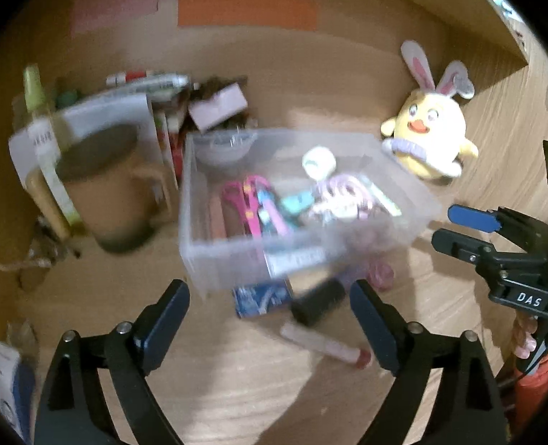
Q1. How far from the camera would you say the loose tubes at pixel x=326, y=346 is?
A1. About 151 millimeters.

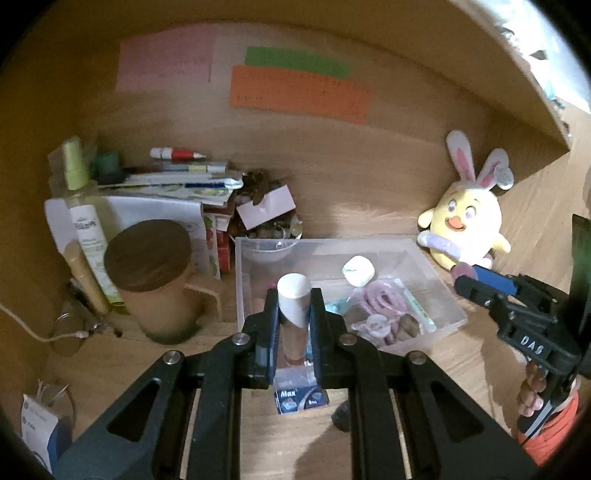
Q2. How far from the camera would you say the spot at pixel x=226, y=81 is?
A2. About 238 millimeters.

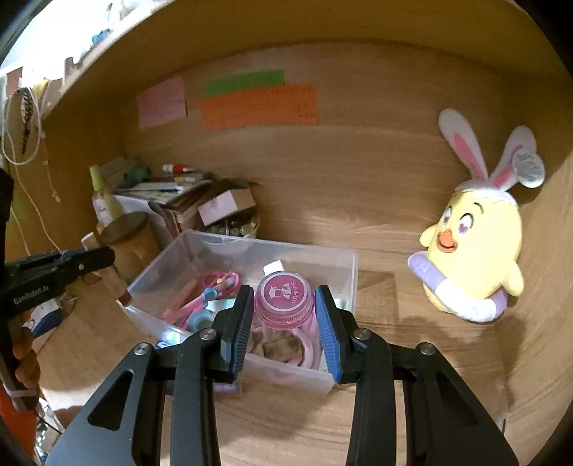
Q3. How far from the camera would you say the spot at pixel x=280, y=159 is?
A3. About 339 millimeters.

